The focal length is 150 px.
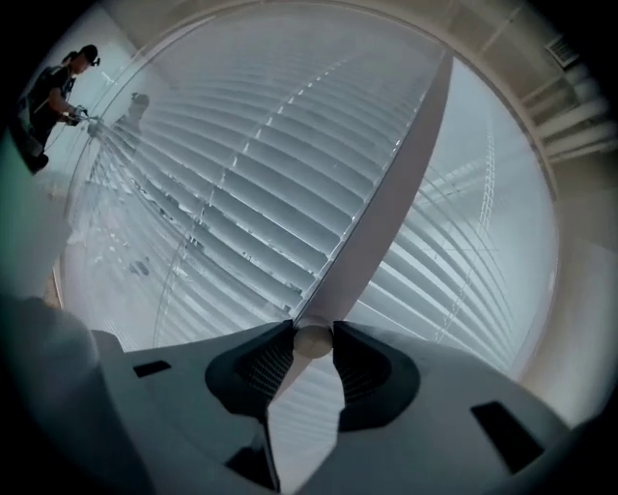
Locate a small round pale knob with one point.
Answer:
(314, 343)

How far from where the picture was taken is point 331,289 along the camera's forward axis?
0.375ft
